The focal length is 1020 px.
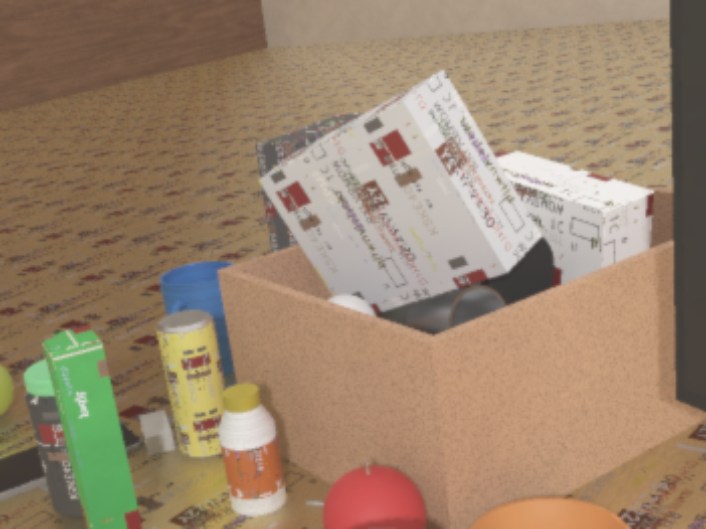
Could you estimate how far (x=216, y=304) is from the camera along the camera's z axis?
1.114 metres

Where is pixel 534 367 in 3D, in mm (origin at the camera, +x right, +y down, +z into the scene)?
(134, 77, 768)

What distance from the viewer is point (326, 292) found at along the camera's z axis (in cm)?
100.4

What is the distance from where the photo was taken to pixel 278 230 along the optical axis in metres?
1.256

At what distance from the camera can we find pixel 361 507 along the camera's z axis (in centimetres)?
71.5

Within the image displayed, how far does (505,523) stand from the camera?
2.467 feet

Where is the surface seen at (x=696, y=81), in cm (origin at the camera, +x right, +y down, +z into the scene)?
(20.2, -10.7, 62.5)

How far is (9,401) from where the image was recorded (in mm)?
1086

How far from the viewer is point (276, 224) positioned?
4.116 feet

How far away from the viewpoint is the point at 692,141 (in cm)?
63.9

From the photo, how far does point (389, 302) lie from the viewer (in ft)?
2.988
